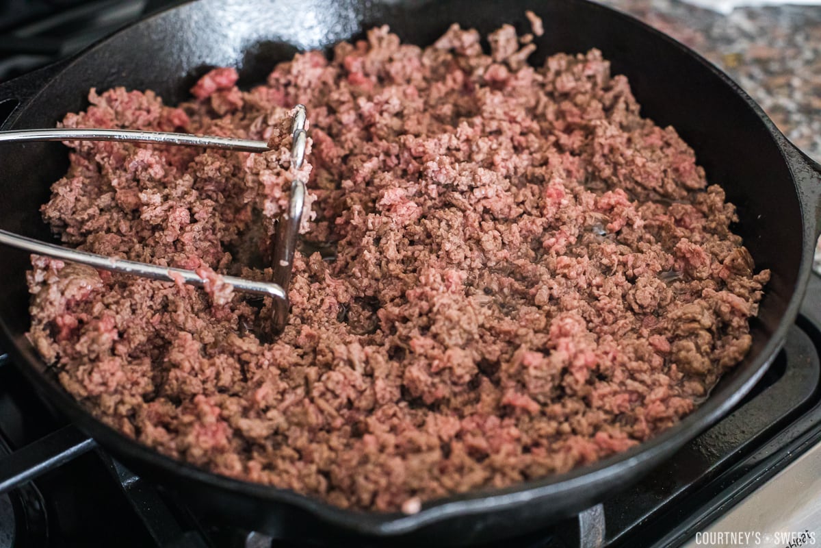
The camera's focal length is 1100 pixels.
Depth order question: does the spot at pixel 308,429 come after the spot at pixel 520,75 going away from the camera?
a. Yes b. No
b
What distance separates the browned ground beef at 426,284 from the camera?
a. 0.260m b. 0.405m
b
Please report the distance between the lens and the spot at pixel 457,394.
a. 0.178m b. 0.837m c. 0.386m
c
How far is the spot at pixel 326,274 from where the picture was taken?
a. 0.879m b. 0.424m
b
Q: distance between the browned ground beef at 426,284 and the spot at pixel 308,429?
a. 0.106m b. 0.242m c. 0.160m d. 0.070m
d
